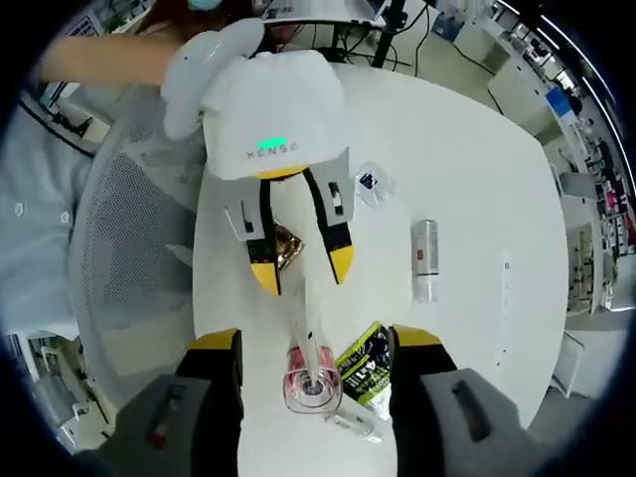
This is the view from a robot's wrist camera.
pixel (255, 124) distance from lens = 2.5in
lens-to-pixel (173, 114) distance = 2.1in
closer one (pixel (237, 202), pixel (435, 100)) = pixel (237, 202)
